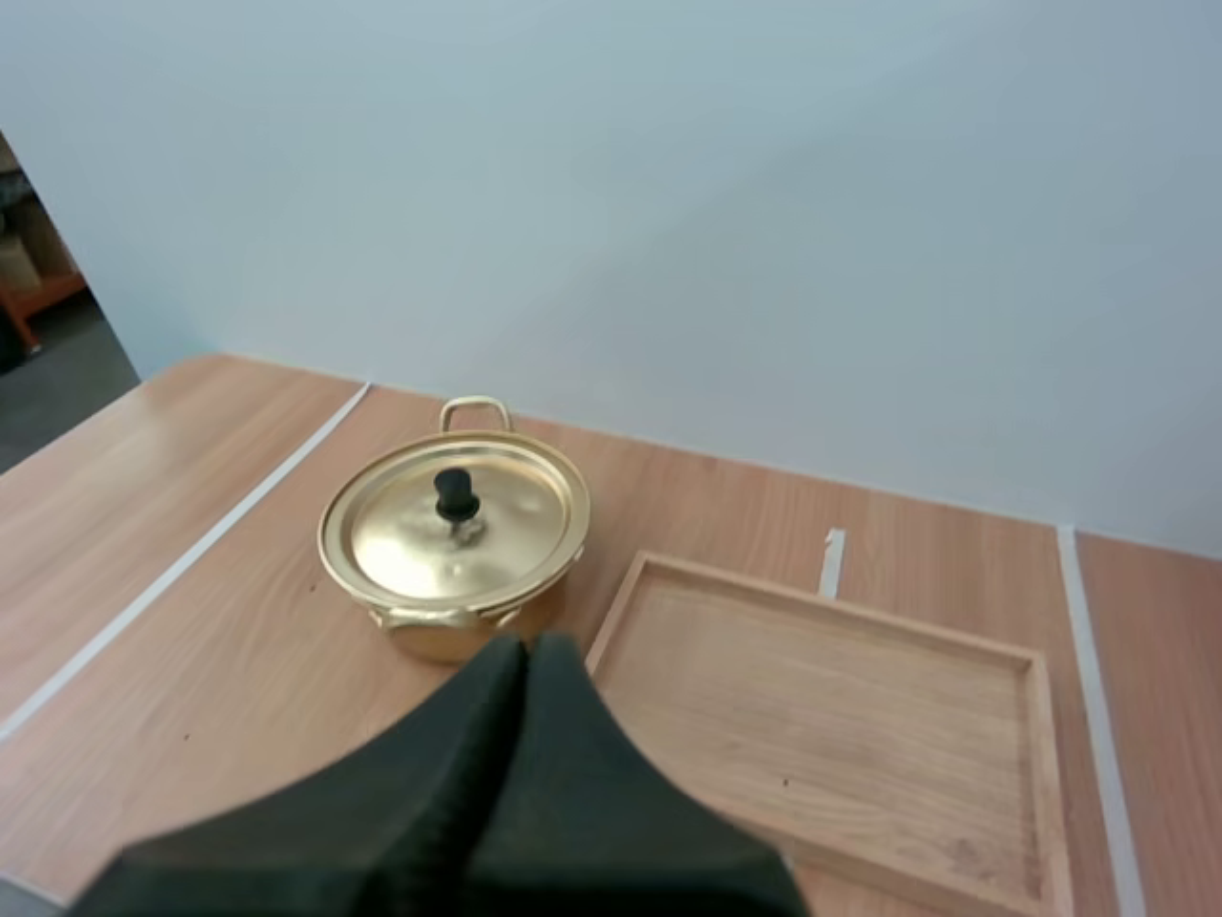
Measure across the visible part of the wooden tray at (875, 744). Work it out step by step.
Actual size ≈ 14.2 cm
Opposite edges: (809, 864), (874, 615)
Size in pixels = √((874 − 809)² + (864 − 615)²) = 257 px
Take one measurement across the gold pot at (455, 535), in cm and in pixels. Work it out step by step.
Actual size ≈ 13.7 cm
Opposite edges: (390, 455), (548, 621)
Size in pixels = √((548 − 390)² + (621 − 455)²) = 229 px
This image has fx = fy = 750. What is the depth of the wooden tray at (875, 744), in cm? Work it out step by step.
Distance = focal length × actual size / size in pixels = 750 × 14.2 / 257 = 41.4 cm
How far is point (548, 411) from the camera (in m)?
0.637
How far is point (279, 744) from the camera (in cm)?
39.8
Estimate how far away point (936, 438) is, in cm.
53.3
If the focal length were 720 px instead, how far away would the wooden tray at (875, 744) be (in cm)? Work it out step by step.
Distance = focal length × actual size / size in pixels = 720 × 14.2 / 257 = 39.8 cm
